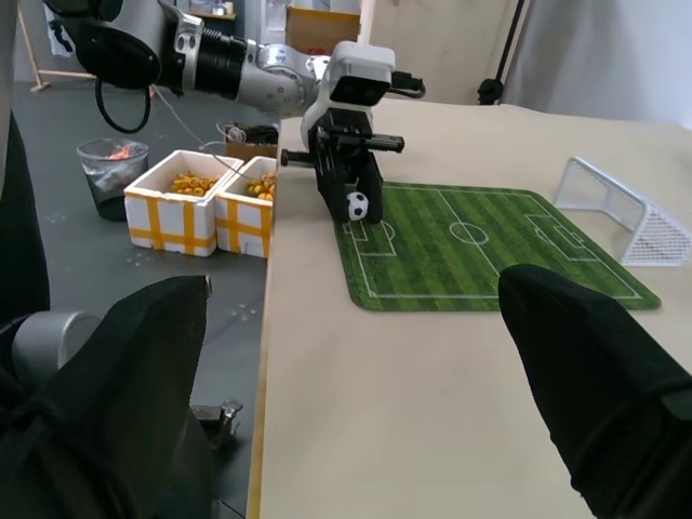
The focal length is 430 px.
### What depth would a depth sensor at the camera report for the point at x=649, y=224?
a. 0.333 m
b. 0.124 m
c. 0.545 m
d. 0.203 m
a

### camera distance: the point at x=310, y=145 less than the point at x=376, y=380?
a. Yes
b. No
b

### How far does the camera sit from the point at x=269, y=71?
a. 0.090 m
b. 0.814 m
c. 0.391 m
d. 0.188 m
c

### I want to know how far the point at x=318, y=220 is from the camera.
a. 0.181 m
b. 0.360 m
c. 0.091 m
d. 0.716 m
b

